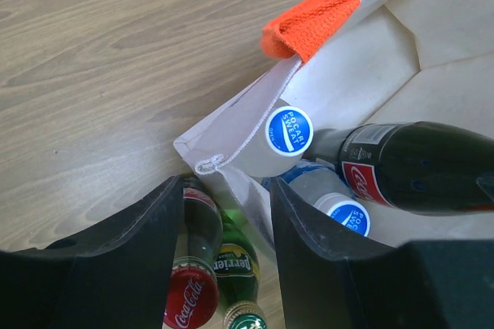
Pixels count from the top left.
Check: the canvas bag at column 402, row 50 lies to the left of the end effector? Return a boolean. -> false
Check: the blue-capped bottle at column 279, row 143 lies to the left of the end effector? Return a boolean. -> false
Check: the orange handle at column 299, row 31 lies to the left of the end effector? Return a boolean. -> false
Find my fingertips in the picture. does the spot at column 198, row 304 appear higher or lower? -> lower
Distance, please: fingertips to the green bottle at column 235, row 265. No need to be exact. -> 13 cm
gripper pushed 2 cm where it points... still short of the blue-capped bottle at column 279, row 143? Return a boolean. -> true
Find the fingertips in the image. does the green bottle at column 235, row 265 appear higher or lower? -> lower
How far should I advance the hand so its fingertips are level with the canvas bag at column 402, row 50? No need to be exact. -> 28 cm
